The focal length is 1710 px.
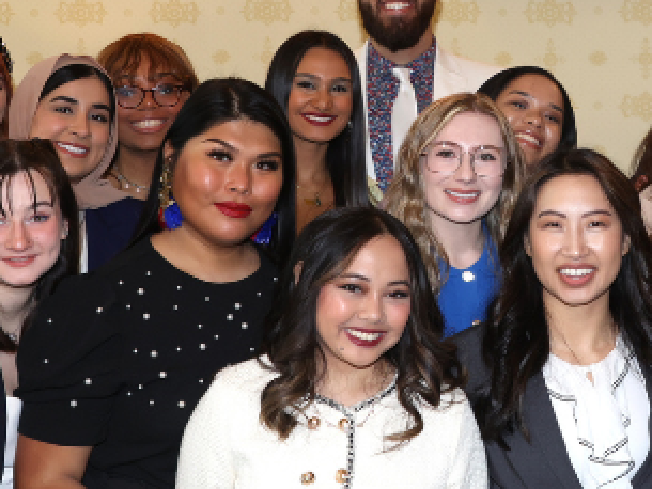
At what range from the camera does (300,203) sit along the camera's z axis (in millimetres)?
4129

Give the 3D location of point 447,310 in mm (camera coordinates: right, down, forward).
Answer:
(261, 141, 3647)

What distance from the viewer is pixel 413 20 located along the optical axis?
16.7 feet

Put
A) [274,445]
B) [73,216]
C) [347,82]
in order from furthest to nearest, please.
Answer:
[347,82] → [73,216] → [274,445]

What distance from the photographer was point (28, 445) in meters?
3.24

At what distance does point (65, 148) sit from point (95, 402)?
1391 millimetres

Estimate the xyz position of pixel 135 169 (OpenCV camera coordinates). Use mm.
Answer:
(-503, -204, 4755)

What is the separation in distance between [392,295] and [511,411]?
315mm

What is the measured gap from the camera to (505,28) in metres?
6.03

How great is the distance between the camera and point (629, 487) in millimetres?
2975

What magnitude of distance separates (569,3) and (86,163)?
2.15 meters

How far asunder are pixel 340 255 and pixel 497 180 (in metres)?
0.79

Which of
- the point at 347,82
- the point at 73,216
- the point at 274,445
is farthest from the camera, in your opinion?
the point at 347,82

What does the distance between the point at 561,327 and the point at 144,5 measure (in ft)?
11.5

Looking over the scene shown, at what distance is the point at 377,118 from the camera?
16.9ft

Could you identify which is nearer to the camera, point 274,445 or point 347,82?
point 274,445

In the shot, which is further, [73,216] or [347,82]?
[347,82]

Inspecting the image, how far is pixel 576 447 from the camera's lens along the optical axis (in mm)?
3011

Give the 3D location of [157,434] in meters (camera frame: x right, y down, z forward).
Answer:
(-0.30, 0.35, 3.26)

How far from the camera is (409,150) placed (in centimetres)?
374

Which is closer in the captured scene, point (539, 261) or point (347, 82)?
point (539, 261)

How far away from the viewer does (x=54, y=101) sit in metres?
4.49

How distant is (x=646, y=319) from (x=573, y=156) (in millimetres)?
337
